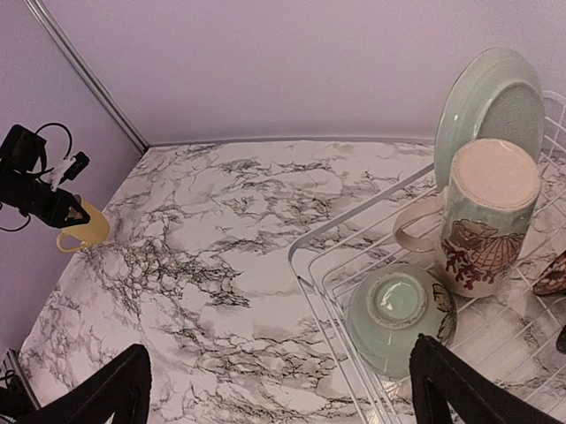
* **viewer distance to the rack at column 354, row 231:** 0.399 m
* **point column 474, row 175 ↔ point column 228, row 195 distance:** 0.426 m
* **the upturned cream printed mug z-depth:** 0.177 m
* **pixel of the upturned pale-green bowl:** column 396, row 311
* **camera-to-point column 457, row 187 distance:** 0.192 m
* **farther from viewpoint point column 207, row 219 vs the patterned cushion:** not in the image
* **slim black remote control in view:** 0
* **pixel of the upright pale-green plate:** column 491, row 93
